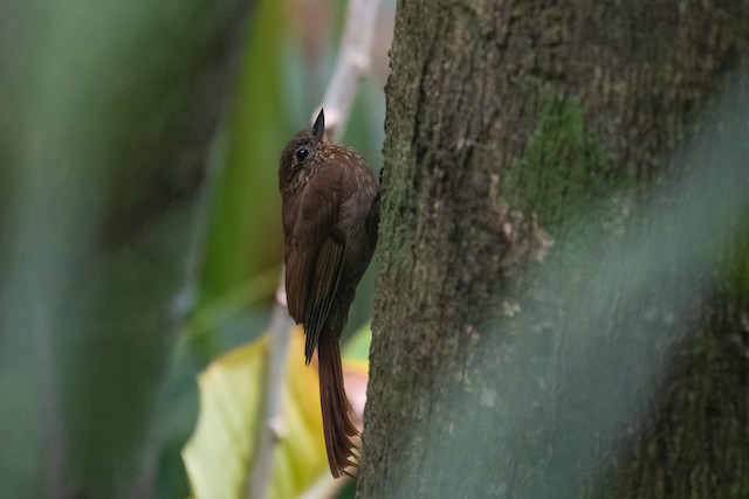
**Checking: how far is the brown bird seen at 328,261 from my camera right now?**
In camera coordinates, the brown bird seen at 328,261 has a depth of 59.1 cm.

